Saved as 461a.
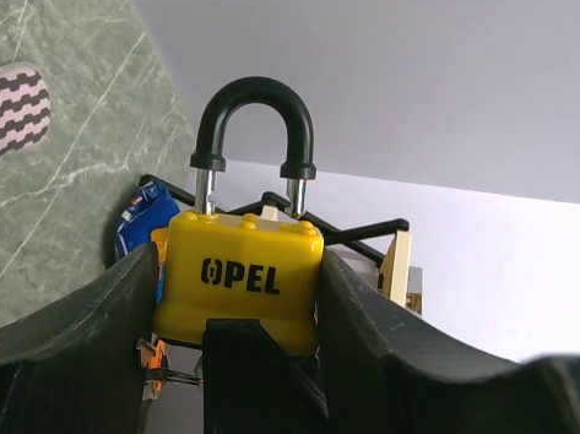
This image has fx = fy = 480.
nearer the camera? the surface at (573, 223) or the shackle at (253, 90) shackle at (253, 90)
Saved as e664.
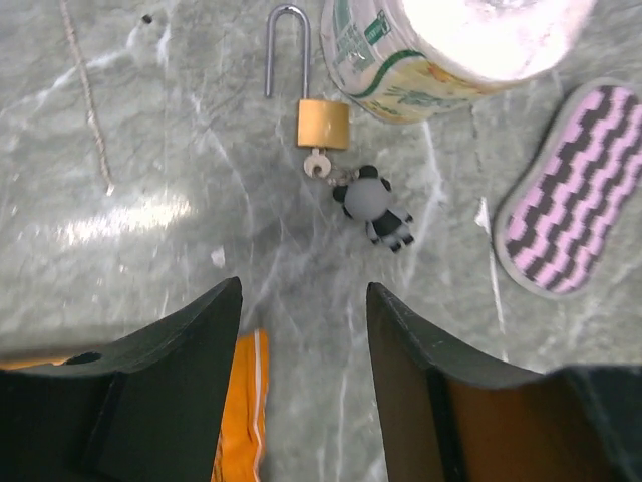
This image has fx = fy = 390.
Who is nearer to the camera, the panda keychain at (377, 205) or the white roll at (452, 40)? white roll
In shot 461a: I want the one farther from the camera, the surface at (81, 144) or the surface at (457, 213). surface at (457, 213)
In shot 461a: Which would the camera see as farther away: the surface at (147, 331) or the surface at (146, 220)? surface at (146, 220)
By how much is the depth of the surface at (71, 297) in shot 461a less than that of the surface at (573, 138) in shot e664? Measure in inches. 6.3
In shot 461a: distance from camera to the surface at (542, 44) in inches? 24.2
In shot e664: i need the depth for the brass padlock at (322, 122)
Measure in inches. 8.7
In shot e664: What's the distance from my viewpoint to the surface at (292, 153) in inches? 9.1
